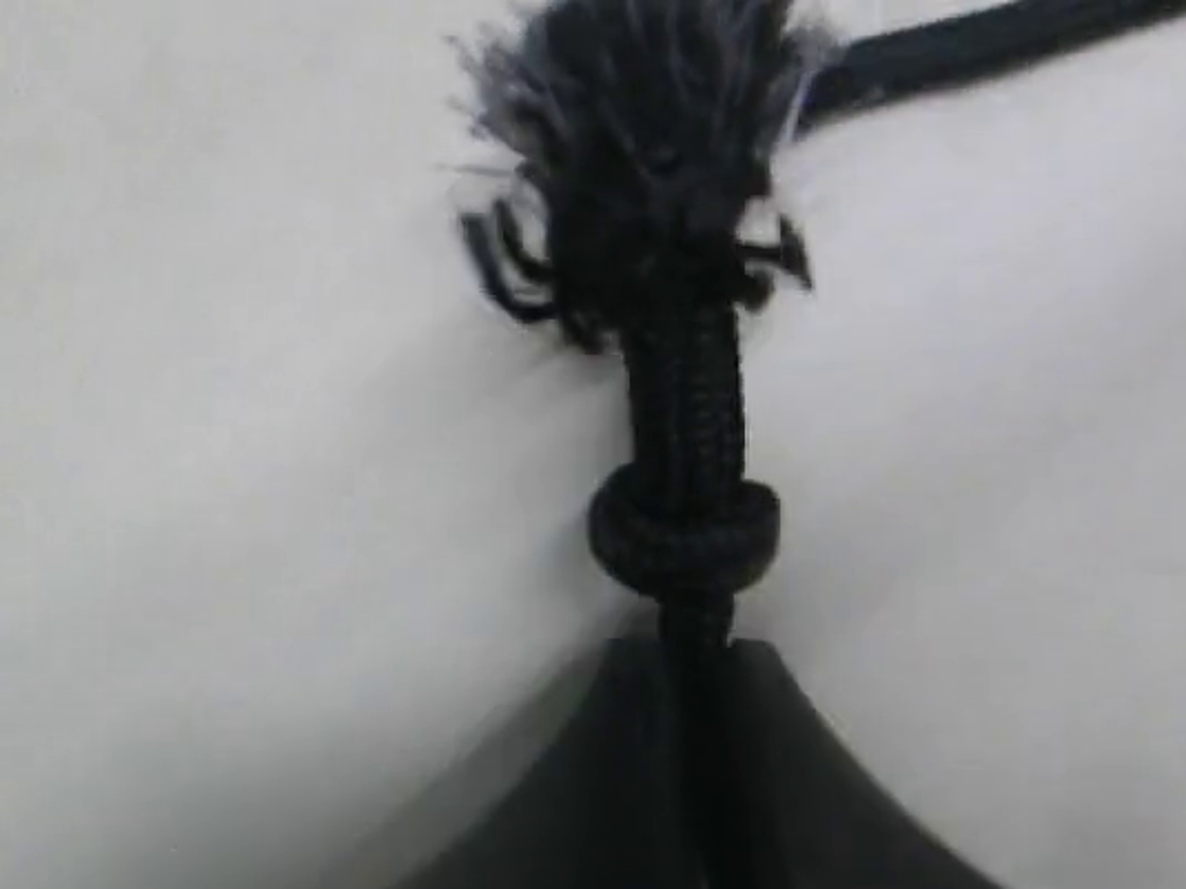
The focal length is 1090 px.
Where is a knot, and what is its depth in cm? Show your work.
Position in the image: (706, 555)
Edge pixels: (590, 526), (775, 550)
Apparent span = √((775 - 590)² + (550 - 526)²) = 187 px
Real span ≈ 2.0 cm
Depth = focal length × real span / apparent span = 1090 × 2.0 / 187 = 11.7 cm
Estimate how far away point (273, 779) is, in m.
0.126
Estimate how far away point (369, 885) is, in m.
0.127
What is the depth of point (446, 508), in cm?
12.9
